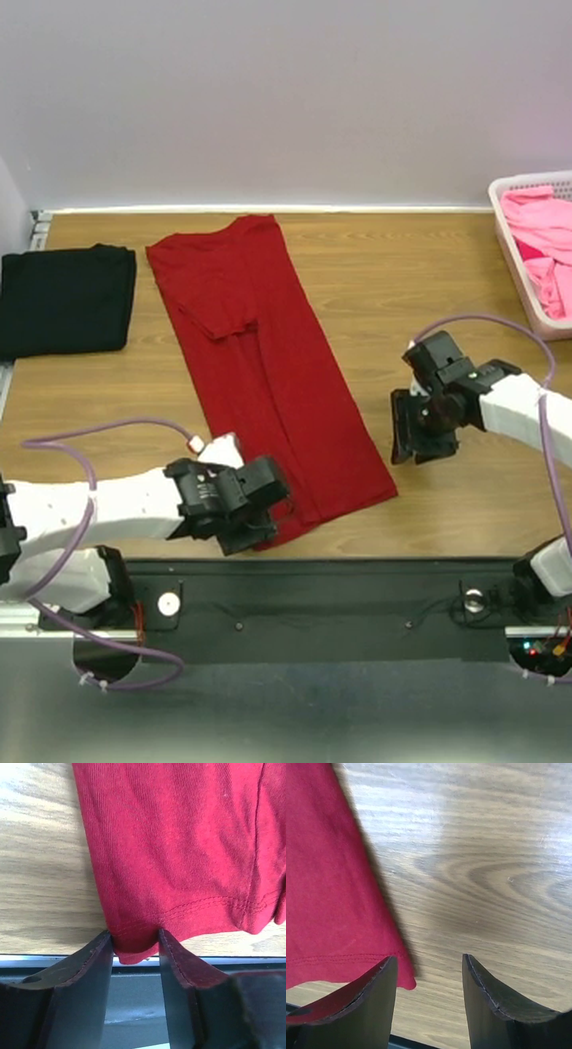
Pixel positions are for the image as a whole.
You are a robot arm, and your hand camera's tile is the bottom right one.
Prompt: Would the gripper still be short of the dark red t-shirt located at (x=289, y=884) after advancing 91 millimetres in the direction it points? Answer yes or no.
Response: No

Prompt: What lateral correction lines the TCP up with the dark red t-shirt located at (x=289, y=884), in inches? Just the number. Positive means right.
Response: -3.5

